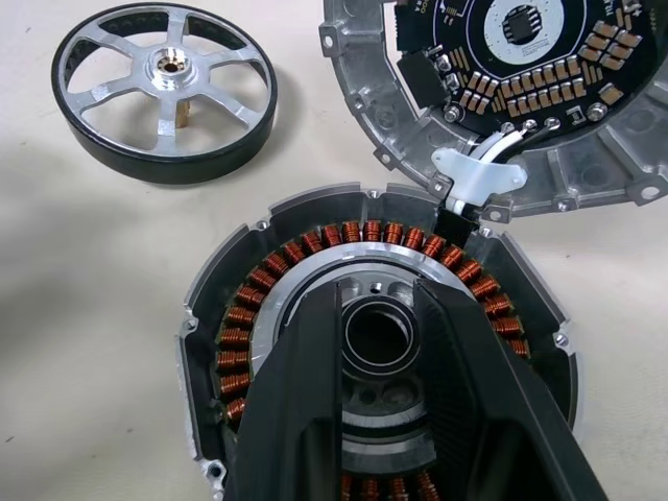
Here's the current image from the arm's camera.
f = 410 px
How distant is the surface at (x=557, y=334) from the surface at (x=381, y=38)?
0.085 m.
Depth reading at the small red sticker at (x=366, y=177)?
Small red sticker not found.
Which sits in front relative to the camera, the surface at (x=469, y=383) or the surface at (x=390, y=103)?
The surface at (x=469, y=383).
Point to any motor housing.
(x=260, y=313)
